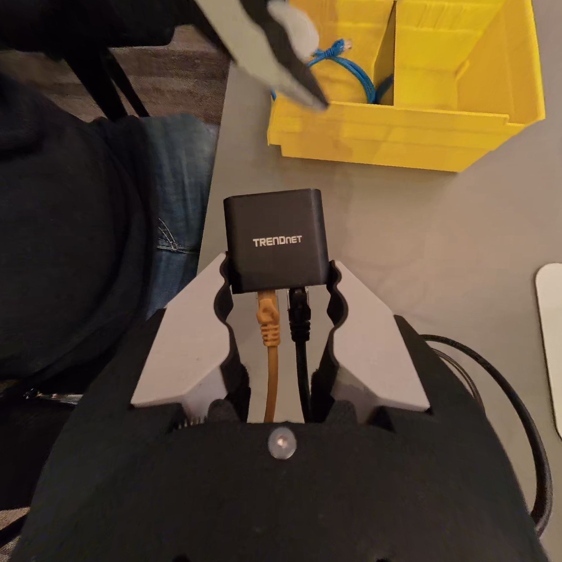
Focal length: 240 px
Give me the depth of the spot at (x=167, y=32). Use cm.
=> 31.1 cm
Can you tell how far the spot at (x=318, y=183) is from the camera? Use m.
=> 0.350 m
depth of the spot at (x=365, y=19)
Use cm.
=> 33.6 cm
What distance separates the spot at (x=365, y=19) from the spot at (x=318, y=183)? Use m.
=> 0.239 m
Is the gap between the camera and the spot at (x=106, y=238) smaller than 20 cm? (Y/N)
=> N
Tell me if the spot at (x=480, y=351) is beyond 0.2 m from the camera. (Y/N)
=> Y
